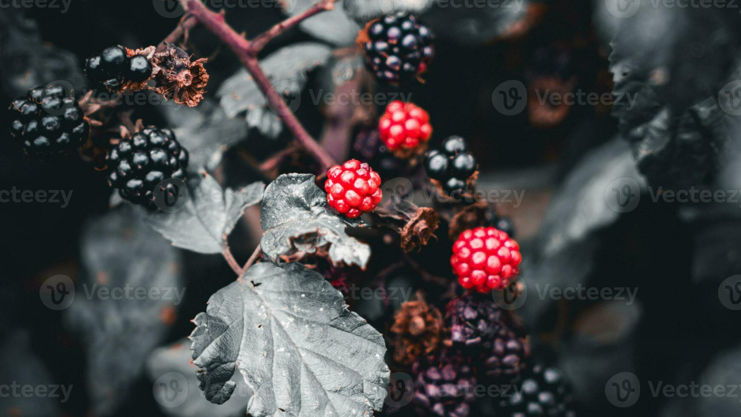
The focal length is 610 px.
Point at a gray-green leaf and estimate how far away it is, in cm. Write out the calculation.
Location: (206, 215)
Endpoints: (163, 235), (264, 185)
Apparent span = √((264 − 163)² + (235 − 185)²) = 113 px
Actual span ≈ 2.7 cm
Distance from the camera = focal length × actual span ÷ apparent span = 610 × 2.7 ÷ 113 = 14.6 cm
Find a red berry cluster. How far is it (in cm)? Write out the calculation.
Location: (485, 258)
Endpoints: (451, 261), (522, 256)
Apparent span = √((522 − 451)² + (261 − 256)²) = 71 px
Actual span ≈ 1.6 cm
Distance from the camera = focal length × actual span ÷ apparent span = 610 × 1.6 ÷ 71 = 13.7 cm
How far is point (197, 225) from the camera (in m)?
0.143
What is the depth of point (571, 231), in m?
0.176
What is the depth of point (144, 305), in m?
0.176
